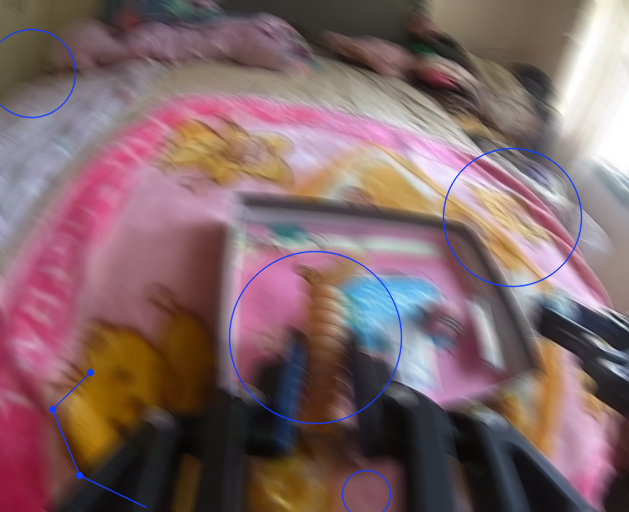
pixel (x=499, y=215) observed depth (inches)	20.7
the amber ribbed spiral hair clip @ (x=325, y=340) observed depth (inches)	4.4
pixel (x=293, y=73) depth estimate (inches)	39.1
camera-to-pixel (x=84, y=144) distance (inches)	15.7
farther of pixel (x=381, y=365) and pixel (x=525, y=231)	pixel (x=525, y=231)
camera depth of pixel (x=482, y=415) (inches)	2.3
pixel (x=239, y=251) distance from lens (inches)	11.6
